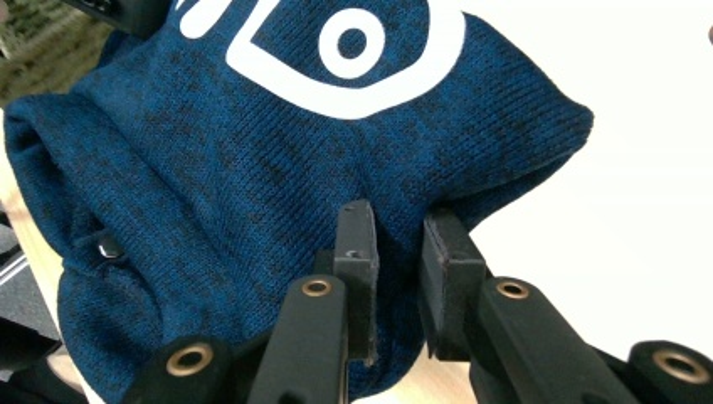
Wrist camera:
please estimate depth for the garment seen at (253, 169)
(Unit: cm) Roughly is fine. about 11 cm
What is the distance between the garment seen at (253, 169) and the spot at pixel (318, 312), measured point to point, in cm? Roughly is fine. about 6 cm
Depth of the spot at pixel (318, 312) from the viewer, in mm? about 62 mm
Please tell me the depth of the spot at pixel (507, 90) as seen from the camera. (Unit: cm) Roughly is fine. about 8 cm
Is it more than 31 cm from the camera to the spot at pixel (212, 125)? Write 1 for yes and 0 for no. 0
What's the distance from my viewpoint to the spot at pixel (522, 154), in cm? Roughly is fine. about 8 cm
